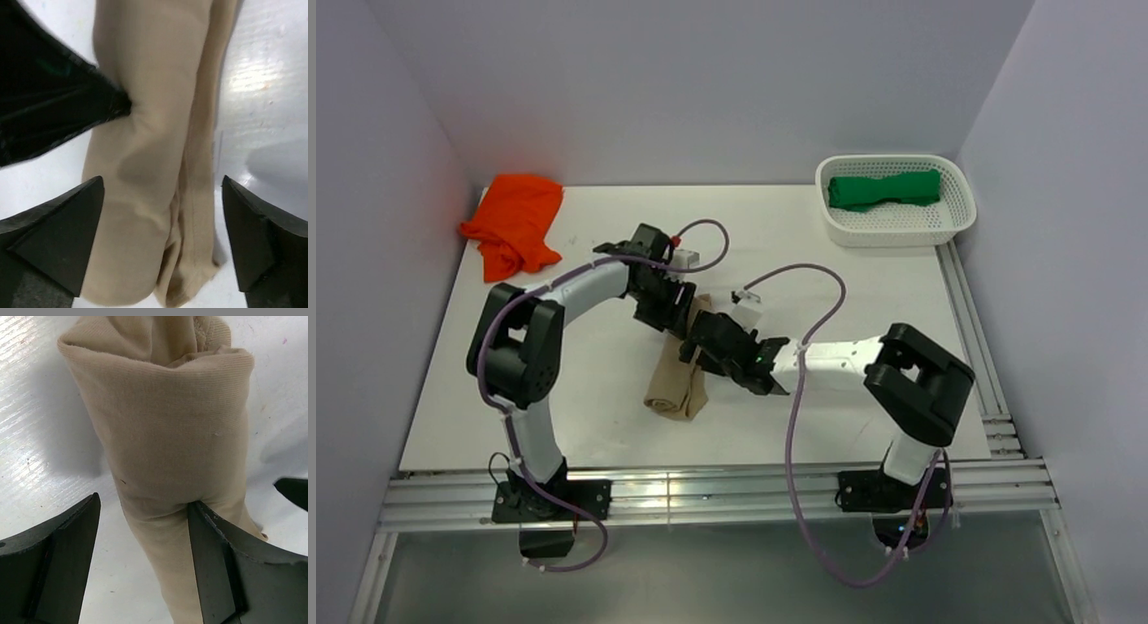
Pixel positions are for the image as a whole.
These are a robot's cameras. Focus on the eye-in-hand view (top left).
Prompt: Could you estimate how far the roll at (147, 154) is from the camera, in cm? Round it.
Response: 16

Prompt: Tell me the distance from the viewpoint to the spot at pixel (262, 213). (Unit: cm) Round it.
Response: 9

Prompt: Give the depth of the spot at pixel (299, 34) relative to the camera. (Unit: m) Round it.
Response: 0.13

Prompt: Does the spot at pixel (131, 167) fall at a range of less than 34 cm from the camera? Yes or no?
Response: Yes.

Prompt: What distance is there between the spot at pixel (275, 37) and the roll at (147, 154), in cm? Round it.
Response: 10

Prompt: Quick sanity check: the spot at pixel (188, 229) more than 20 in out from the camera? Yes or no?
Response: No.

